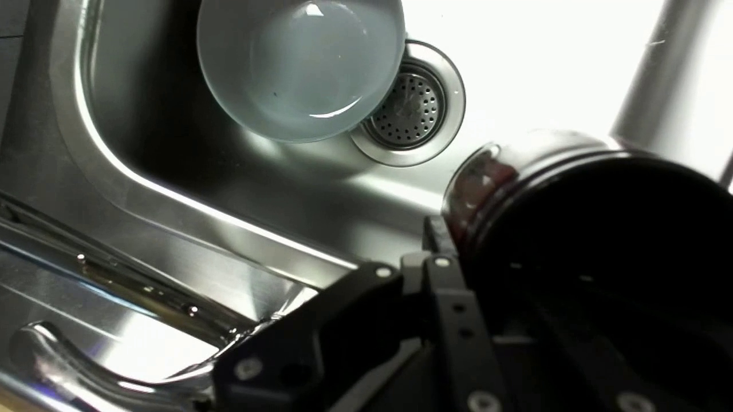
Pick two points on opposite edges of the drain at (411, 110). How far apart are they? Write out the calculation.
Actual span ~ 7.8 cm
Opposite edges: (389, 146), (433, 75)
Span in the image = sqrt((433 - 389)**2 + (146 - 75)**2) = 84 px
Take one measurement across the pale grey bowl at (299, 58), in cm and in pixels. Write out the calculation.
Actual span ~ 16.9 cm
Opposite edges: (203, 71), (397, 71)
Span in the image = 397 - 203 = 194 px
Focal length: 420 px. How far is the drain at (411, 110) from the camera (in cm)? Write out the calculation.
Depth = focal length * actual span / span in the image = 420 * 7.8 / 84 = 39.0 cm
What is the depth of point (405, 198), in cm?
40.6
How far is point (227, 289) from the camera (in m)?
0.288
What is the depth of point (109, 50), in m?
0.317
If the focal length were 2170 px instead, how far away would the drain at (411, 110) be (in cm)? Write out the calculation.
Depth = focal length * actual span / span in the image = 2170 * 7.8 / 84 = 201.5 cm
